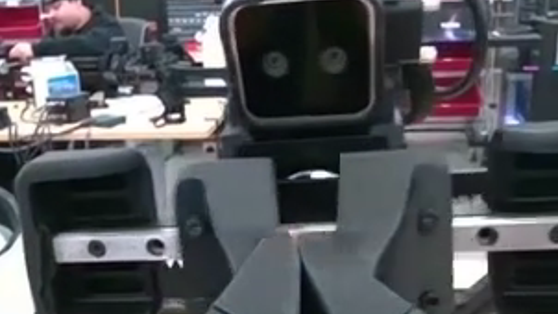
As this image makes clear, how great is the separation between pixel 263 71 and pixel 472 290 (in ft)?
1.638

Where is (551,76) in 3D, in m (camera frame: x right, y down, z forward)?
(1.646, -0.488, 3.729)

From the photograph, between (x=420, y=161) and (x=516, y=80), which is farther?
(x=516, y=80)

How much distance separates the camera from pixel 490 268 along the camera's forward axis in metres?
0.192

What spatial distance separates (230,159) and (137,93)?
218.1 centimetres

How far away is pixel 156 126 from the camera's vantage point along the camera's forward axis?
198.9cm

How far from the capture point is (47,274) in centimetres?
18.9

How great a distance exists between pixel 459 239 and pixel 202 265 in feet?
0.245

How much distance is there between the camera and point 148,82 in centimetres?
226.6

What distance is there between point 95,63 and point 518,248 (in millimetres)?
2259

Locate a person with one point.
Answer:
(74, 10)

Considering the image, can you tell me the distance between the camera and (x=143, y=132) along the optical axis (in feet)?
6.433

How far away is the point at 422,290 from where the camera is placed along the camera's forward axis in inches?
6.57

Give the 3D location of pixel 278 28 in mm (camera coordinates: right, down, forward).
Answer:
(-1, -39, 181)

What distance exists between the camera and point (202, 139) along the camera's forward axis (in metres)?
1.973

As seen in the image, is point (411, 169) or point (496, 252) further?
point (496, 252)

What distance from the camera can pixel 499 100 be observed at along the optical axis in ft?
13.100

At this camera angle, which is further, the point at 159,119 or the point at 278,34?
the point at 159,119
